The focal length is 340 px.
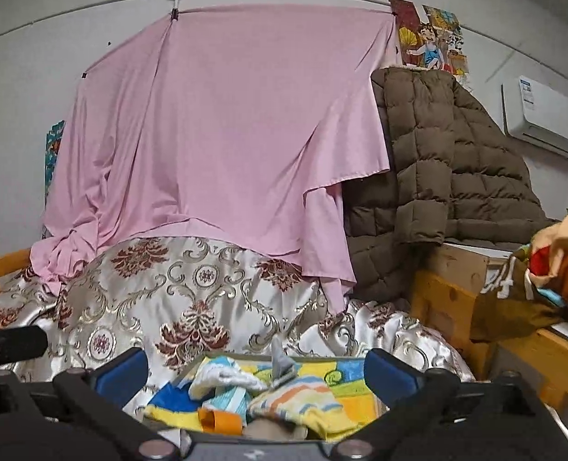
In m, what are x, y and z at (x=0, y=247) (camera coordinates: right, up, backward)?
(-1.319, -0.036, -1.176)

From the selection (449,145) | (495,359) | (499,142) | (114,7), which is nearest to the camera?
(495,359)

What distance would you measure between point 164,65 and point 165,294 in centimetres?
91.9

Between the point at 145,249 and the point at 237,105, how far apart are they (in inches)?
25.06

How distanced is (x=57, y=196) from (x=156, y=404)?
103.4cm

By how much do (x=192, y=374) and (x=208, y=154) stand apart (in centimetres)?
79.4

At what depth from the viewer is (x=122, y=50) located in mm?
1150

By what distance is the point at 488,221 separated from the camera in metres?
0.698

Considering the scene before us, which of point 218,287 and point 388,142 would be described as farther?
point 388,142

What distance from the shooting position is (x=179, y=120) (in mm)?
1147

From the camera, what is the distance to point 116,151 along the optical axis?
1.149 m

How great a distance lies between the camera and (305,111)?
46.63 inches

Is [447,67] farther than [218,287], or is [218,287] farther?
[447,67]

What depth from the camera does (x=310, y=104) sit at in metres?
1.184

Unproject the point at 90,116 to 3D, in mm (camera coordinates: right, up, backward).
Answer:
(-751, 477, -1136)

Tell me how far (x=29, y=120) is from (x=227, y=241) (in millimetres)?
1139

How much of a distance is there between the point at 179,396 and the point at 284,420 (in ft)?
0.681

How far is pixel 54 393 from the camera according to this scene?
68 mm

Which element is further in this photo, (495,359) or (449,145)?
(449,145)

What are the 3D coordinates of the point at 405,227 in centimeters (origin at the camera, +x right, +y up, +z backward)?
(26.9, 1.0, -71.5)

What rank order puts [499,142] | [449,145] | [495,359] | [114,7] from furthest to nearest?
[114,7]
[499,142]
[449,145]
[495,359]

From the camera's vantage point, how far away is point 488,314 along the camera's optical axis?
1.540ft

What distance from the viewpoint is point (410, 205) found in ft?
2.367
